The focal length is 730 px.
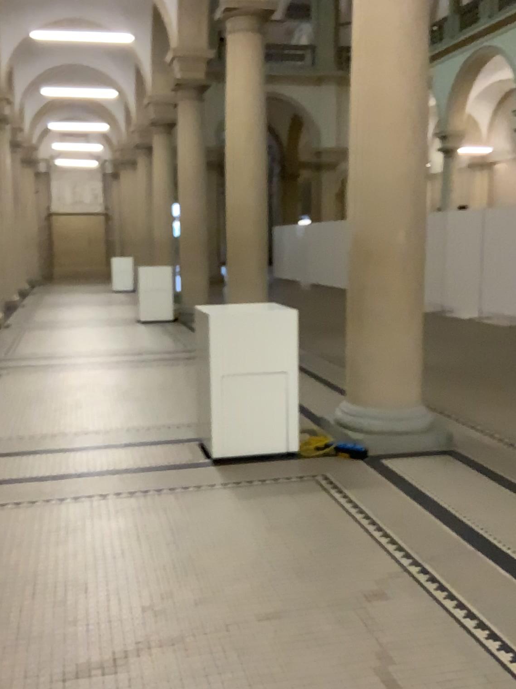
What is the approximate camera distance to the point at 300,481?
175 inches

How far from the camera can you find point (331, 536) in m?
3.65

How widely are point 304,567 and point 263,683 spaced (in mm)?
896

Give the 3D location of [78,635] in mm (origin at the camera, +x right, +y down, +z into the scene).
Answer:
(-672, 1091, 2737)

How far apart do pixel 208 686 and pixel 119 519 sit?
61.0 inches

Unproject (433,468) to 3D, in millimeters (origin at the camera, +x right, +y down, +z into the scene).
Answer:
(1095, 772, 4623)

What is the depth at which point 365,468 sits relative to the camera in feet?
15.3

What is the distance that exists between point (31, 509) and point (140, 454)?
3.32 feet

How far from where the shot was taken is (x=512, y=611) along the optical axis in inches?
115

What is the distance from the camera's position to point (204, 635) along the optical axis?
2.74m

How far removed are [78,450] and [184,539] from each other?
1.56 meters

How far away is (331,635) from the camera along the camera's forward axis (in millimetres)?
2741

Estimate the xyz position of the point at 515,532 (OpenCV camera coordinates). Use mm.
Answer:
(1269, 930, 3668)

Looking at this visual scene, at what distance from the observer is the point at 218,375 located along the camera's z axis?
4.79m

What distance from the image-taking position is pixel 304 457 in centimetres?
489

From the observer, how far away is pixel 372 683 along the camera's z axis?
2.45 meters
